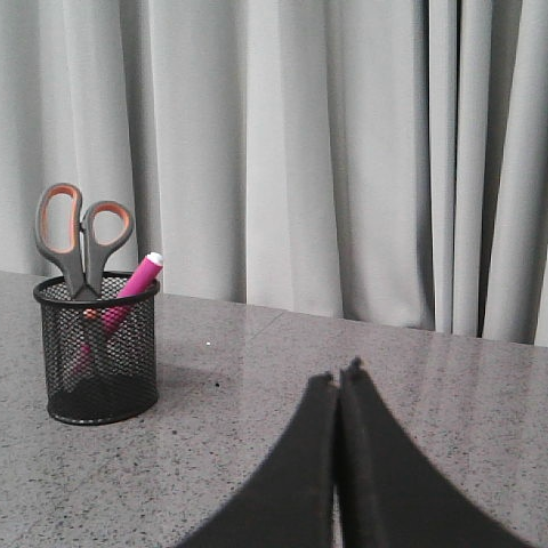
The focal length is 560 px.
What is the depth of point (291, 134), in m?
0.653
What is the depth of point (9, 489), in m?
0.342
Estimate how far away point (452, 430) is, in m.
0.443
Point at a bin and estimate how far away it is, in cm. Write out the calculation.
Location: (97, 348)
Opposite edges: (97, 300), (109, 423)
Size in pixels = sqrt((109 - 97)**2 + (423 - 300)**2) = 124 px
Actual size ~ 9.6 cm
Depth = focal length * actual size / size in pixels = 560 * 9.6 / 124 = 43.4 cm
